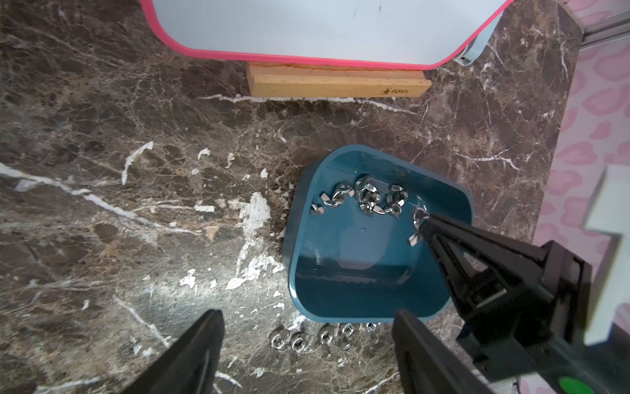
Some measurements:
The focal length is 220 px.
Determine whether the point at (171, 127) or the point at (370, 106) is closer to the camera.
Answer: the point at (171, 127)
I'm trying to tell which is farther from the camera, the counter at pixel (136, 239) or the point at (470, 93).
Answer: the point at (470, 93)
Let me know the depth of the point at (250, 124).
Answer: 22.6 centimeters
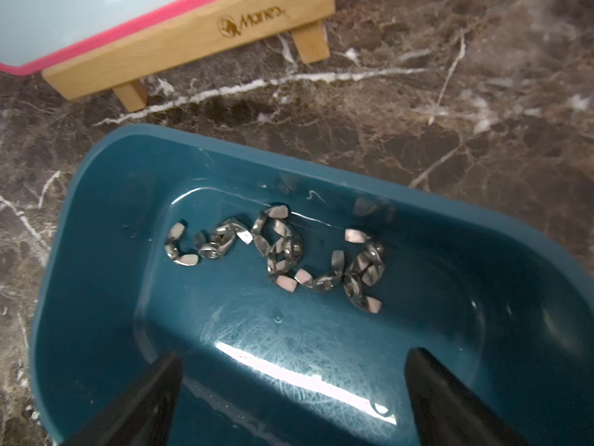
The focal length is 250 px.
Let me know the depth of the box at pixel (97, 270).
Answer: 15.8 centimeters
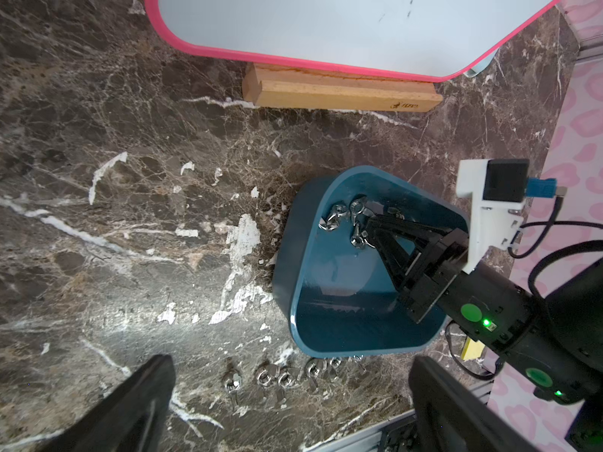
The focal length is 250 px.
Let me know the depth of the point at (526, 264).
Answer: 63.3 centimeters
